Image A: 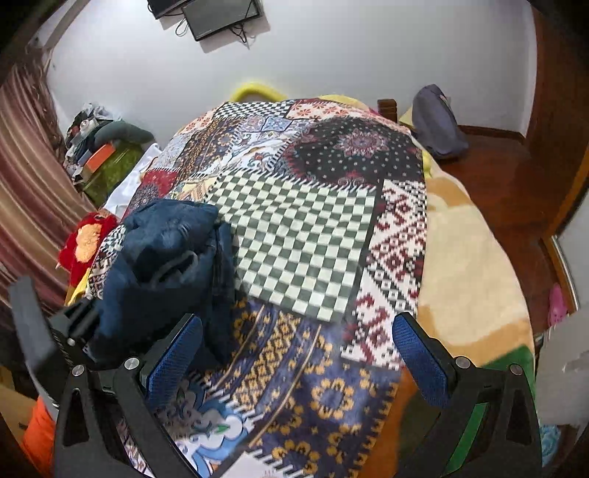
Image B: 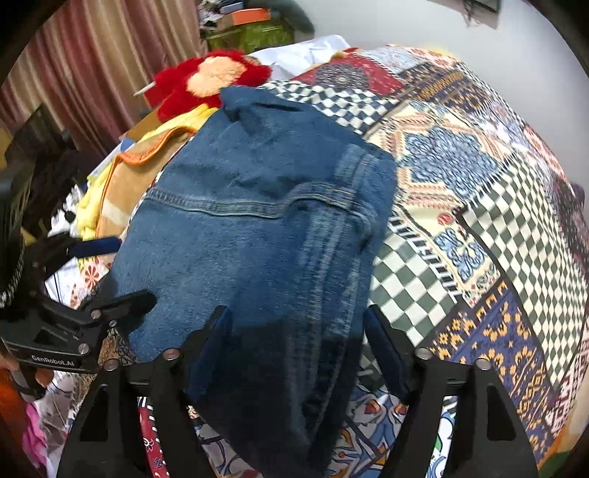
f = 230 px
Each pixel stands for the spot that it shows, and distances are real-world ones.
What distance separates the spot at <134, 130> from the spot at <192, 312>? Straight line: 67.0cm.
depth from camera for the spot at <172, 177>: I'd say 18.7cm.
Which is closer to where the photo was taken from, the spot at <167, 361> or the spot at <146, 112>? The spot at <167, 361>, I think.
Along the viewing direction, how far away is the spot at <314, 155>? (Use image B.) Close to 13.0cm.
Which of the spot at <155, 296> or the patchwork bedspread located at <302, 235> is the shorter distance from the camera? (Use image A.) It looks like the spot at <155, 296> is nearer.
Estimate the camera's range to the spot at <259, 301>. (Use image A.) The spot at <259, 301> sits about 25.9cm away.
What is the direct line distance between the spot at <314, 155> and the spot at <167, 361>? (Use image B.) They're about 13.0cm apart.
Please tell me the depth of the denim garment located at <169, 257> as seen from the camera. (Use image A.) I'd estimate 19.4cm.
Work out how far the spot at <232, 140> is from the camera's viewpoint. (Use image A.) That's 53.2cm.
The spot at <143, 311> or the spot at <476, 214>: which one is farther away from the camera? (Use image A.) The farther one is the spot at <476, 214>.
